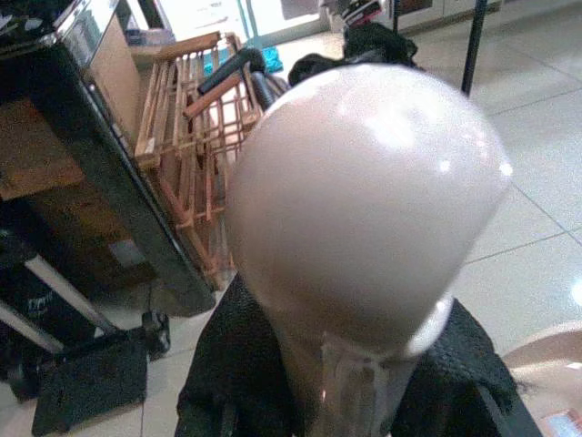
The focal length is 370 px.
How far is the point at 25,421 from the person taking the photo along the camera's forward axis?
2.575 feet

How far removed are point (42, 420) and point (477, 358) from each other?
0.945 meters

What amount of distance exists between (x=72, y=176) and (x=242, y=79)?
0.394 meters

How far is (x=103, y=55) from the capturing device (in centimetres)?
67.3

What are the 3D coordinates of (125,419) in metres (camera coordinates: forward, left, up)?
(0.759, 0.351, -0.423)

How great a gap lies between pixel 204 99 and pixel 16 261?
434 millimetres

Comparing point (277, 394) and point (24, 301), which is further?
point (24, 301)

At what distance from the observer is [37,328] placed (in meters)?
0.733

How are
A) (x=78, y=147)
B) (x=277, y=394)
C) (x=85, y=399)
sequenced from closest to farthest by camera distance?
(x=277, y=394)
(x=78, y=147)
(x=85, y=399)

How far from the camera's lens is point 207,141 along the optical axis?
67.2 cm

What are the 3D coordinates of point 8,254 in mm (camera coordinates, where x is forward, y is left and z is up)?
(606, 475, -63)

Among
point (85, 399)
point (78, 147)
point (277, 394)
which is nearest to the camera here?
point (277, 394)

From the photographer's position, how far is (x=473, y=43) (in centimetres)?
101.9

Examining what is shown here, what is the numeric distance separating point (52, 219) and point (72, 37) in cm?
39.7

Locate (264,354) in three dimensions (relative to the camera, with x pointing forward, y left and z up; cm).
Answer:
(6.0, 0.5, -2.3)

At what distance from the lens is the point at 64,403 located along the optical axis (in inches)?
29.50

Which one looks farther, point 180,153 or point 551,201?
point 551,201

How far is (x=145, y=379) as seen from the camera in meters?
0.773

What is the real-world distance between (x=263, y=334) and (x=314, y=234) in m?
0.022

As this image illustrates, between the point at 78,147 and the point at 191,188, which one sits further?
the point at 191,188

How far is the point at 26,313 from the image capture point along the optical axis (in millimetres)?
756

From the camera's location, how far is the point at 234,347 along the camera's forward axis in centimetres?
6.0

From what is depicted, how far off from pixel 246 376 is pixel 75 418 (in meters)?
0.890
